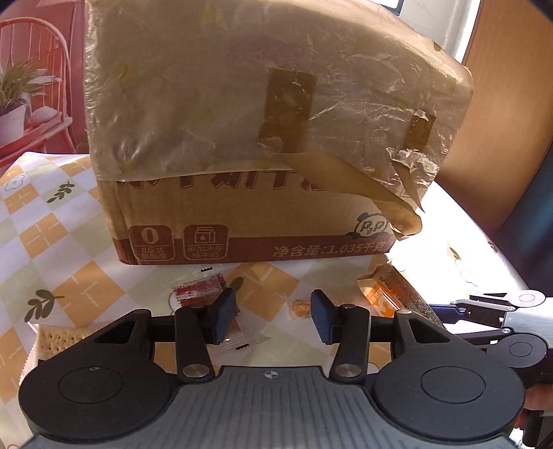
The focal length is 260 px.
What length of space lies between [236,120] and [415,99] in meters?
0.13

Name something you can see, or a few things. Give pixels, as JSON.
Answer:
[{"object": "small red-and-clear sachet", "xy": [199, 288]}, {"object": "cracker pack", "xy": [57, 337]}]

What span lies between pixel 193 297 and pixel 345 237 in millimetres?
148

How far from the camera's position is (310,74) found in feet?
0.41

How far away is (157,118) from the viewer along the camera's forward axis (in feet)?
0.41

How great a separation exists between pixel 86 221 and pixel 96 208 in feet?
0.08

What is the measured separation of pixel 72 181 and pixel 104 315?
220 mm

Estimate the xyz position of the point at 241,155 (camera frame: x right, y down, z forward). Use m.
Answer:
(-0.018, -0.048, 0.152)

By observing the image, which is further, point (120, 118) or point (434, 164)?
point (434, 164)

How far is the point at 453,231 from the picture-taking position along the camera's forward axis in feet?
1.20

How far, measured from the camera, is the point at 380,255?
28.4 cm

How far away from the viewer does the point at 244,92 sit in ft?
0.41

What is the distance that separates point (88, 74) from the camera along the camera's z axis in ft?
0.31

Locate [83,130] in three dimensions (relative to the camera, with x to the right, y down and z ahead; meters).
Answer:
(-0.566, -0.309, 0.579)

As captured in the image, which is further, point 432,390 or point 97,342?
point 97,342

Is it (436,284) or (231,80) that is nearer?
(231,80)

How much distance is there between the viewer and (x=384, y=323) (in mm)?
95

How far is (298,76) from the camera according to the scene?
12.5 centimetres
